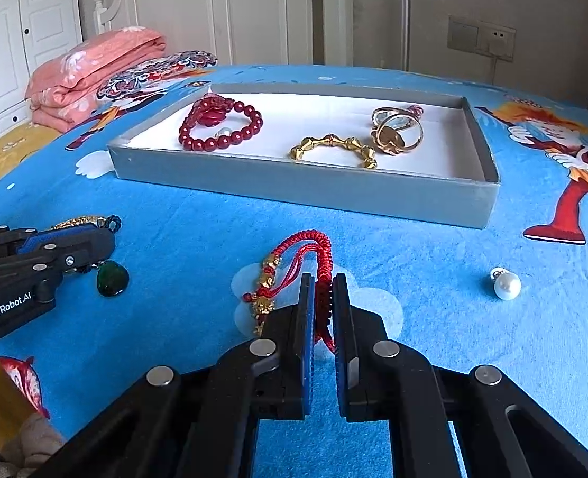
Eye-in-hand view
**Question:** Locate a green pendant with one point. Format: JSON
**Answer:** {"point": [112, 279]}

**Question:** Estimate the camera's range to pixel (492, 91). (in centimeters) Format: JSON
**Answer:** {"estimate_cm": 40.4}

**Question:** Locate a loose pearl and estimate the distance from the camera (centimeters). Format: JSON
**Answer:** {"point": [507, 285], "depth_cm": 13.1}

**Question:** i need the depth for pixel (270, 344)
(in centimeters) Format: JSON
**Answer:** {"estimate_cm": 8.1}

